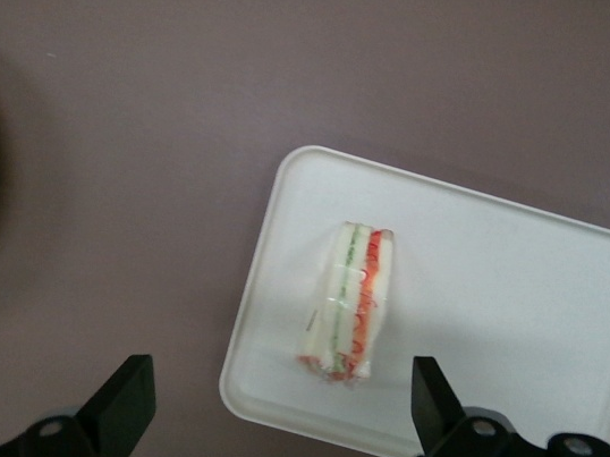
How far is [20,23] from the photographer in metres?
0.418

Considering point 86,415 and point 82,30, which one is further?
point 82,30

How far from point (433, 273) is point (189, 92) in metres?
0.287

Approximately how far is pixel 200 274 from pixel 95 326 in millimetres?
112

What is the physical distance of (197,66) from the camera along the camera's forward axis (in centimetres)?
41.5

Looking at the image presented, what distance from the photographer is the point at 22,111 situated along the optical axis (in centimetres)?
42.0

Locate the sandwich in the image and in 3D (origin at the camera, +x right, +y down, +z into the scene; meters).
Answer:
(348, 302), at (0.035, 0.059, 0.352)

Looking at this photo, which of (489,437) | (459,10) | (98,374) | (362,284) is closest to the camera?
(489,437)

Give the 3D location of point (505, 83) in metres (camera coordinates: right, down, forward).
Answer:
(0.189, -0.137, 0.405)

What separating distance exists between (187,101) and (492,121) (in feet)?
0.946

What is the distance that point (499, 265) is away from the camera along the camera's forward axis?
411mm

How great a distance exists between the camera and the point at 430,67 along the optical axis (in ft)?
1.334

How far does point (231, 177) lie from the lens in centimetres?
41.8

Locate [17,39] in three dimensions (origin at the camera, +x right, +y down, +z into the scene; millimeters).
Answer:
(-270, -178, 418)

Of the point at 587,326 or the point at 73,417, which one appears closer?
the point at 73,417

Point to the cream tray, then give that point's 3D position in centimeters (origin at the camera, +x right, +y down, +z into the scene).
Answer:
[520,284], at (20.5, 5.3, 41.0)

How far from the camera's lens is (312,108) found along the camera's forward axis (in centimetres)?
41.2

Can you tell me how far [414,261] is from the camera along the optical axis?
0.413 m

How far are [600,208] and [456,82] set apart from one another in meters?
0.182
